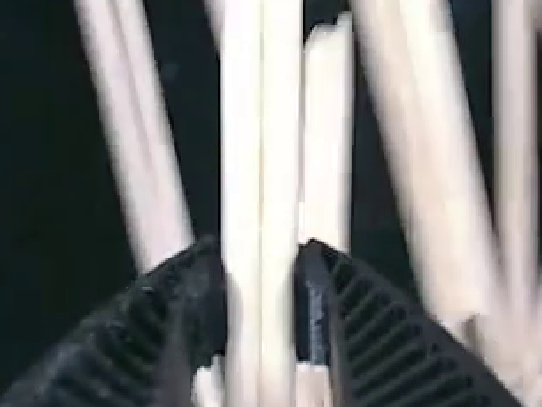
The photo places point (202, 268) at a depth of 12 centimeters.
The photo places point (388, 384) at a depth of 10 centimeters.
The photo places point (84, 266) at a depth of 19 centimeters.
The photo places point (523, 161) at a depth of 20 centimeters.
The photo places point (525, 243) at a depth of 20 centimeters.
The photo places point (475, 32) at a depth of 20 centimeters.
